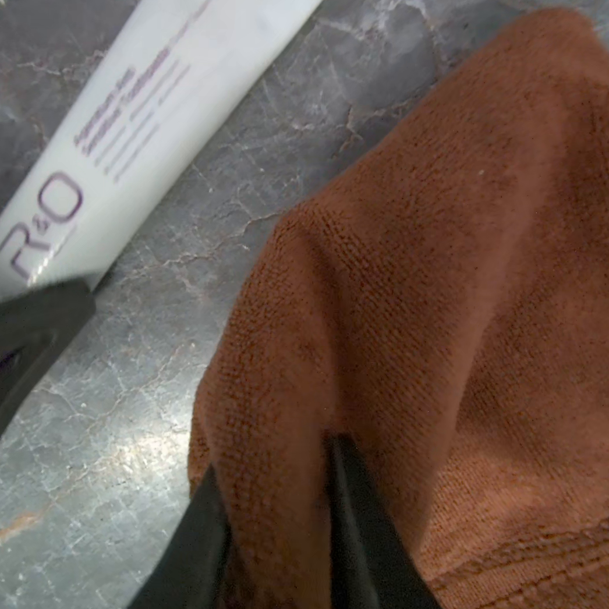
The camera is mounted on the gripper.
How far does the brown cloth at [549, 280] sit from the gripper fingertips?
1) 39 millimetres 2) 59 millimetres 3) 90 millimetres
3)
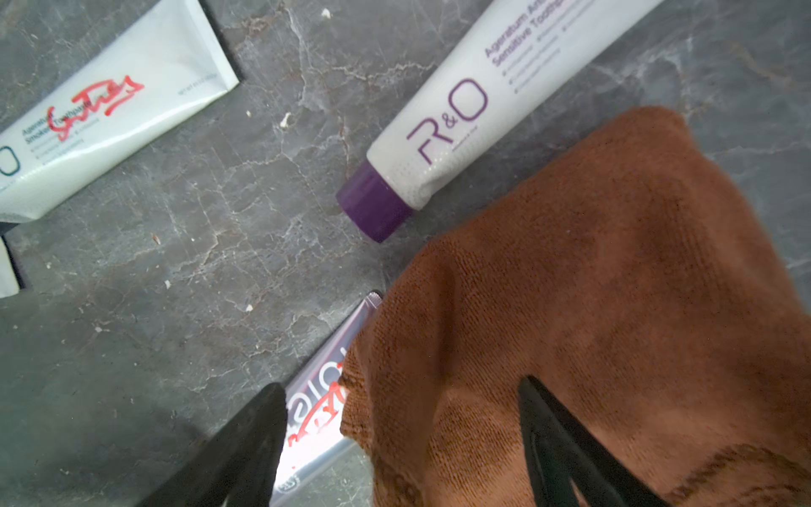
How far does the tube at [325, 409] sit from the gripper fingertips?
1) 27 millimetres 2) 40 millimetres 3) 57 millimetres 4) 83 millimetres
4)
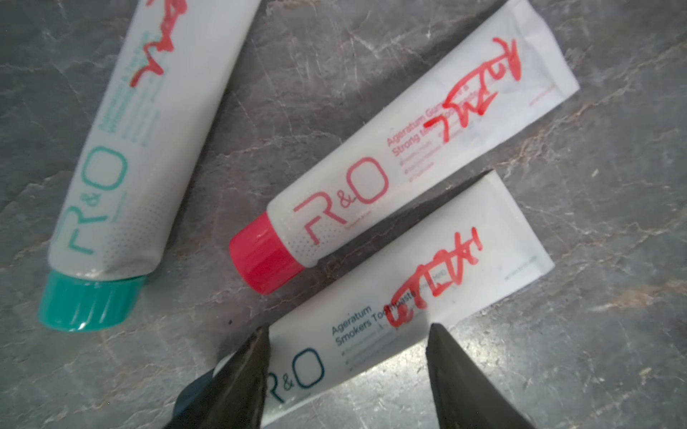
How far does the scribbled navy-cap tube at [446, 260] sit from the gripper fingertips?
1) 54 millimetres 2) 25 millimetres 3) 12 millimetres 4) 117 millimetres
1)
